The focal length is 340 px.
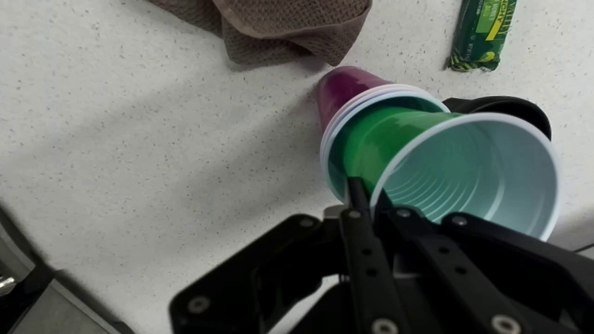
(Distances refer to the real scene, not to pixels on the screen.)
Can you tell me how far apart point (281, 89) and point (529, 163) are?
0.219 meters

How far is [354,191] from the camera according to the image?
0.151 m

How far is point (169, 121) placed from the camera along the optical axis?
33.4 centimetres

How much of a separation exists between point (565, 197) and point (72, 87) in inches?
22.96

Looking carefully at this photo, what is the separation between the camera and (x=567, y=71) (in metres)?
0.356

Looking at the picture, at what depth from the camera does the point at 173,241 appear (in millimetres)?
411

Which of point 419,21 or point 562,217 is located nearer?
point 419,21

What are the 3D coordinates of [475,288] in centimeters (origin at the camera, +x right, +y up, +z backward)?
(4.3, -3.0, -8.3)

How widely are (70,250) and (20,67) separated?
0.699 ft

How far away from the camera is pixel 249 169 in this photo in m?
0.373

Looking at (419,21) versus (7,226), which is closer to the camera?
(419,21)

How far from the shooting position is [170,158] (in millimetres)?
354

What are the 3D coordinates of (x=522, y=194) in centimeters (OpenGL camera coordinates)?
(12.3, -1.5, -18.7)

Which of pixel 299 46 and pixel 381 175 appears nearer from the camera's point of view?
pixel 381 175

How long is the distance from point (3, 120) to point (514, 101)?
45.9 centimetres

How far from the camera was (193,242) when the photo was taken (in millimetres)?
415

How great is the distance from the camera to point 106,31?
0.288 m

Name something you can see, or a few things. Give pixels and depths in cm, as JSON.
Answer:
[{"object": "purple cup", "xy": [341, 93], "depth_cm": 24.8}, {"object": "green cup", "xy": [385, 134], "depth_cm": 17.2}]
